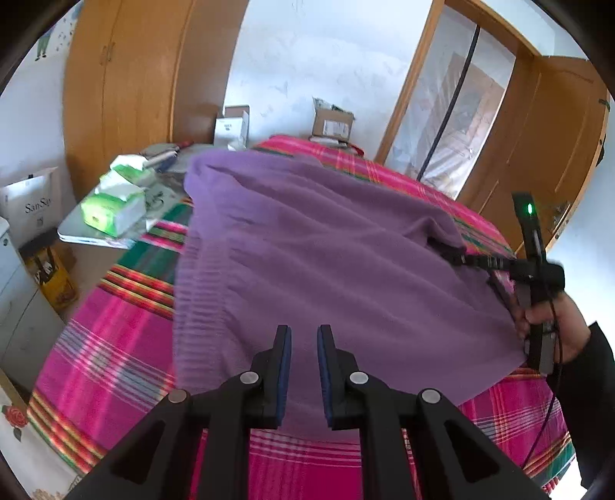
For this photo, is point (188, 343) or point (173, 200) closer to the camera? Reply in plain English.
Should be point (188, 343).

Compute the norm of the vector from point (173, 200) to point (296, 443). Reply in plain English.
Best guess: 52.2cm.

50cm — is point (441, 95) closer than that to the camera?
no

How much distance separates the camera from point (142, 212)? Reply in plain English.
Roughly 39.3cm from the viewpoint.

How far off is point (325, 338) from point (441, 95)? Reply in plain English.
My estimate is 182.3cm.

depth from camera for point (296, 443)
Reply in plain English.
Roughly 11.7cm from the viewpoint.

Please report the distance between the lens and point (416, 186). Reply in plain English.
Close to 55.2cm.

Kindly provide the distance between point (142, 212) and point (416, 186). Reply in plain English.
Just about 66.0cm.

